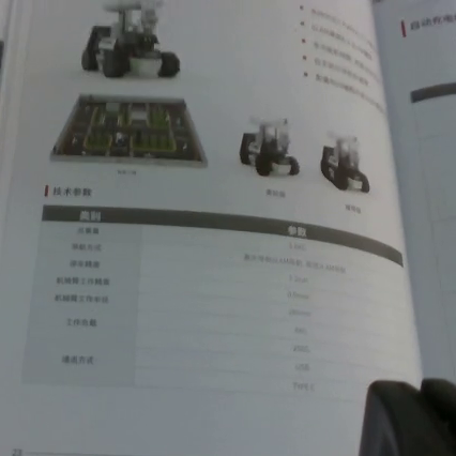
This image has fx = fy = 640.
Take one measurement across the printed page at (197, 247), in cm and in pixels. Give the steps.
Actual size ≈ 20.9 cm
Opposite edges: (2, 246), (404, 250)
Size in the image = √((404 − 2)² + (250 − 246)²) = 402 px
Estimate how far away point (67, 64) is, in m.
0.337
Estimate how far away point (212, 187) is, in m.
0.322
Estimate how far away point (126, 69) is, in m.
0.341
